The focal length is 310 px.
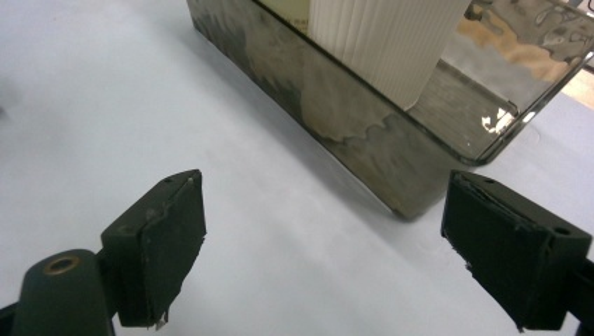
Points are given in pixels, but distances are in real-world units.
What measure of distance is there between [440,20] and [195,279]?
0.20 meters

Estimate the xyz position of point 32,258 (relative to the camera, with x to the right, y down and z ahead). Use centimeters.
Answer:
(-15.2, 5.2, 17.4)

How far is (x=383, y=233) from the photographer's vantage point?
0.19 m

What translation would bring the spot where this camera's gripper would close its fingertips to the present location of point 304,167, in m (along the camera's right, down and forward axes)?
(-0.003, -0.007, 0.099)

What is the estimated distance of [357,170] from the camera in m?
0.20

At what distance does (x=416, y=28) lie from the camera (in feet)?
0.52

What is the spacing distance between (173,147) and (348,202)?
0.13 m

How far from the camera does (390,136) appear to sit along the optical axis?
0.500 feet

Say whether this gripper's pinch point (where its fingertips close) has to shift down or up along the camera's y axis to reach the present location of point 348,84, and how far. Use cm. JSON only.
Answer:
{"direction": "up", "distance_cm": 4.9}

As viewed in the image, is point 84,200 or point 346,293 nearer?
point 346,293

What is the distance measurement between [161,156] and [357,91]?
140 mm

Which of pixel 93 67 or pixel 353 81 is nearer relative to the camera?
pixel 353 81

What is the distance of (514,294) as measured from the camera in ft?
0.23

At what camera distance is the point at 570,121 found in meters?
0.24

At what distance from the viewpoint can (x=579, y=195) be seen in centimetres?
20.8

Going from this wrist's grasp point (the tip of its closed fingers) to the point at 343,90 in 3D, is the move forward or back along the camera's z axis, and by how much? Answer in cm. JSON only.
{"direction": "forward", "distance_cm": 4.8}

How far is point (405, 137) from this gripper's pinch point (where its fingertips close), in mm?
57

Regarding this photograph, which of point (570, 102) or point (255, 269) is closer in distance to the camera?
point (255, 269)

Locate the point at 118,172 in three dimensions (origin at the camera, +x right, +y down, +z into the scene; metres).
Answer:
(-0.119, 0.004, 0.203)

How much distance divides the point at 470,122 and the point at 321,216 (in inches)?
5.62

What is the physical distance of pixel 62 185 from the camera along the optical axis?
7.75 inches

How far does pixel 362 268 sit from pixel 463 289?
5.9cm

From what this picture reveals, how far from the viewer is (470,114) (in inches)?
9.45

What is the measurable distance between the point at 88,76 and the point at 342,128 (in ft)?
0.69

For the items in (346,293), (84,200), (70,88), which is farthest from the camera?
(70,88)

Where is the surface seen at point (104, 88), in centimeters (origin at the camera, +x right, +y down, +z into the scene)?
(-15.2, -6.2, 23.9)

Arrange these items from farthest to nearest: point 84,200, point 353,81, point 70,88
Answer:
point 70,88 → point 84,200 → point 353,81
